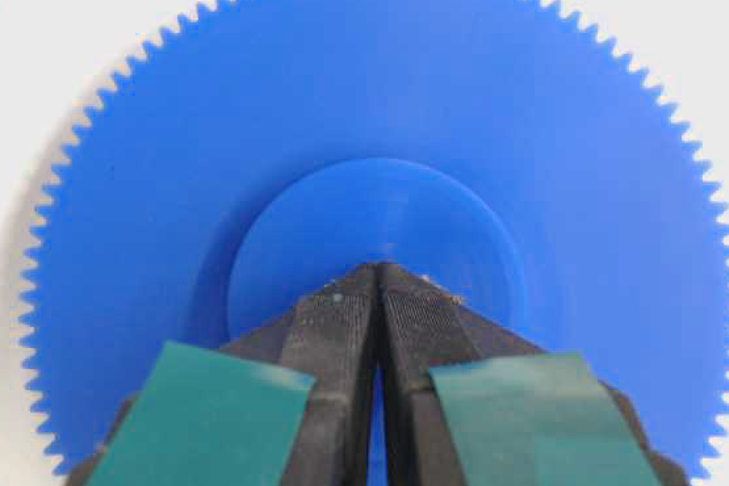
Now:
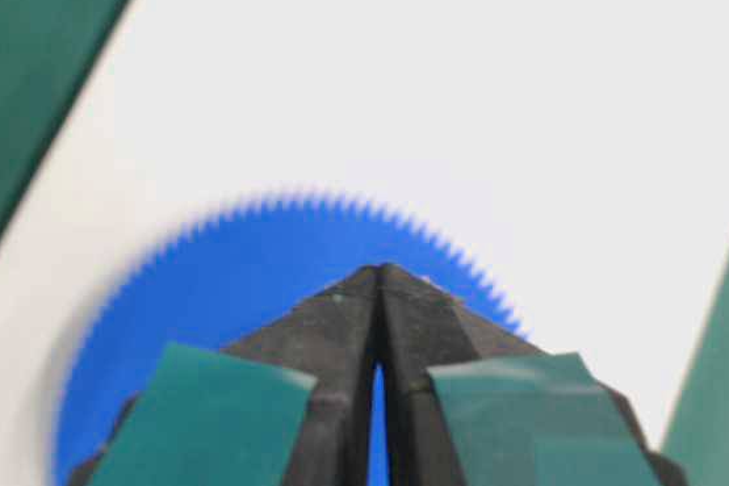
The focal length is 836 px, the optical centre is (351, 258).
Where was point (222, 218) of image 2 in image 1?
[221, 3]
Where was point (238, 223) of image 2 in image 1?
[246, 10]
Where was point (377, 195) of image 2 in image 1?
out of view
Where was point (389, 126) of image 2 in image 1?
out of view
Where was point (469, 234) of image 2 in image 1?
[603, 15]
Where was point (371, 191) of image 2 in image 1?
out of view
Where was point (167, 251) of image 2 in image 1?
[143, 58]
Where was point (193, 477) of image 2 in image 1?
on the gripper
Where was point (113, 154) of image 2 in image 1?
out of view
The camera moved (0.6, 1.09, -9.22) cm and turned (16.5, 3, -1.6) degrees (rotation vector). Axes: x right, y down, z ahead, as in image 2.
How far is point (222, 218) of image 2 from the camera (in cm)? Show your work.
In image 1: (221, 3)
Lens distortion: small
Corrected for the turn = (221, 3) rotated by (-16.5, -3, 1.6) degrees = (186, 246)
Parallax in x = 186 - 222 = -36 px
Pixels from centre = 186 - 351 = -165 px
Depth = (focal length · move right - pixels from centre · move ahead) / parallax = (836 · 0.6 - (-165) · (-9.22)) / (-36) = (501.6 - 1521.3) / (-36) = -1019.7 / (-36) = 28.3 cm
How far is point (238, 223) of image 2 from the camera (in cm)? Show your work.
In image 1: (246, 10)
Lens distortion: small
Corrected for the turn = (246, 10) rotated by (-16.5, -3, 1.6) degrees = (210, 253)
Parallax in y = 253 - 223 = 30 px
Pixels from centre = 253 - 258 = -5 px
Depth = (focal length · move down - pixels from centre · move ahead) / parallax = (836 · 1.09 - (-5) · (-9.22)) / 30 = (911.24 - 46.1) / 30 = 865.14 / 30 = 28.8 cm
